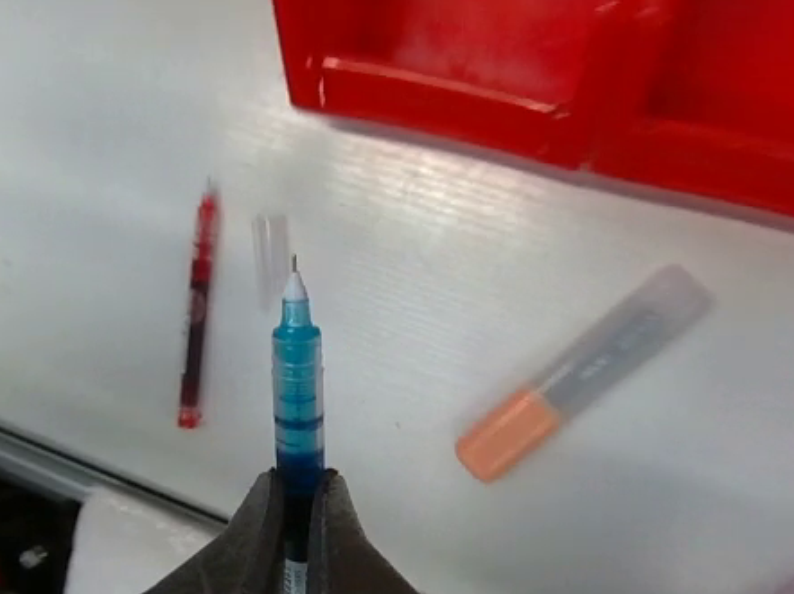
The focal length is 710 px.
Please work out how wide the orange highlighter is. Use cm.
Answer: 2.3 cm
